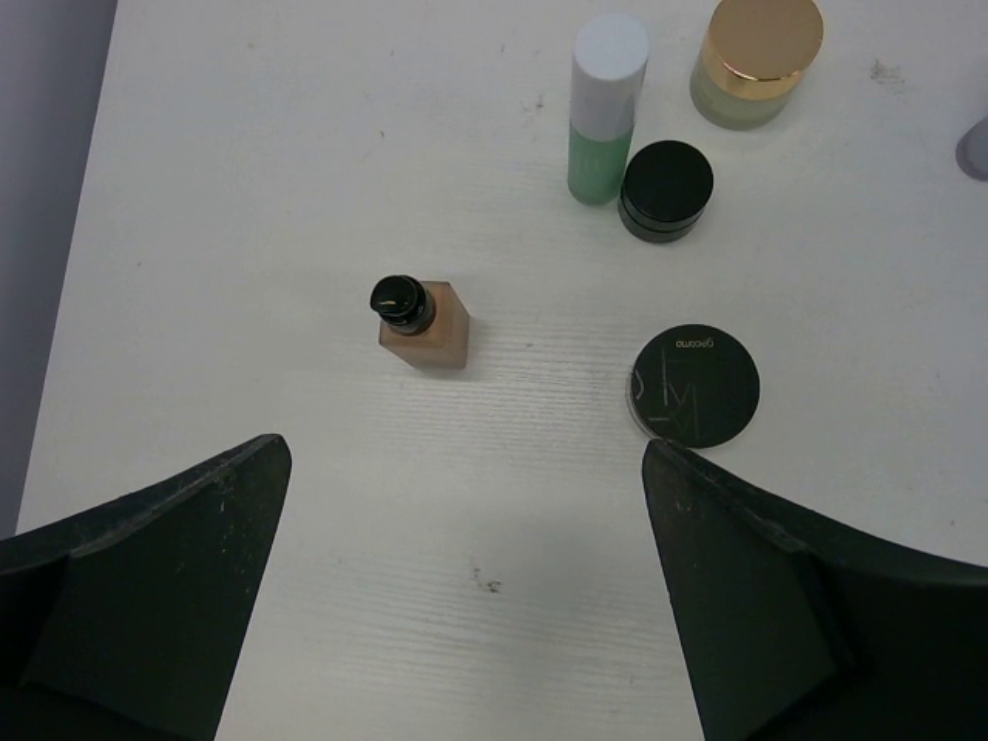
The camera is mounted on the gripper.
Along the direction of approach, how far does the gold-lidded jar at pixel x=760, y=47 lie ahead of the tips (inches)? Estimated 9.2 in.
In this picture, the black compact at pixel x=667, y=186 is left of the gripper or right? Right!
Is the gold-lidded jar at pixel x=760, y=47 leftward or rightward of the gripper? From what I can see, right.
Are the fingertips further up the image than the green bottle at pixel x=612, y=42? No.
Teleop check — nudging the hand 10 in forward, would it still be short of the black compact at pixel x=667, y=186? No.
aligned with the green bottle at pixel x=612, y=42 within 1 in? No.
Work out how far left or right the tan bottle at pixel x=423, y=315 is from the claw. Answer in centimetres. 2.3 cm to the left, roughly.
